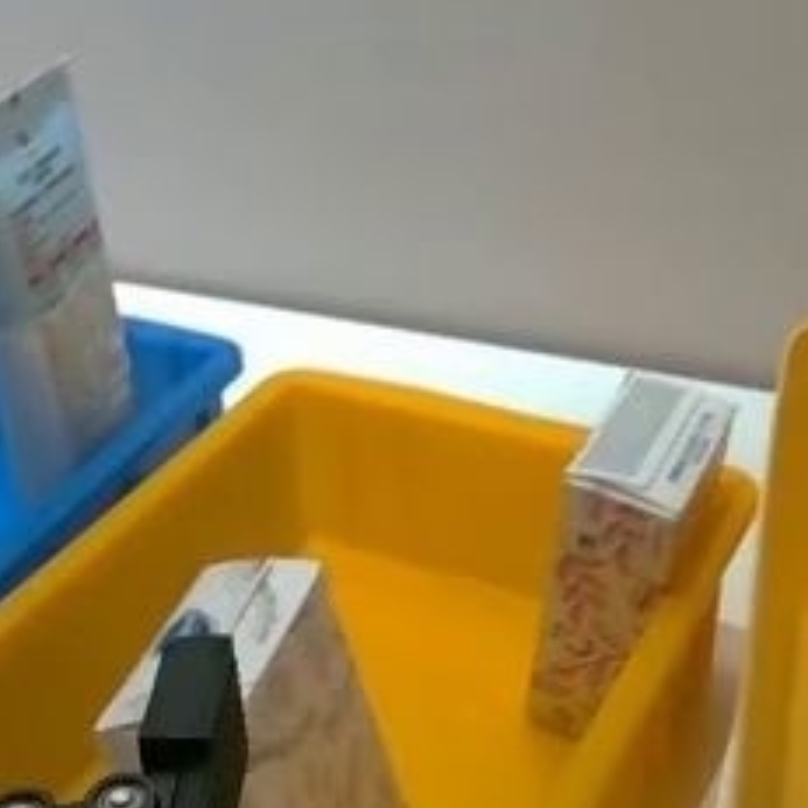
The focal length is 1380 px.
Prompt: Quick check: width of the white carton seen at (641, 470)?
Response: 0.03 metres

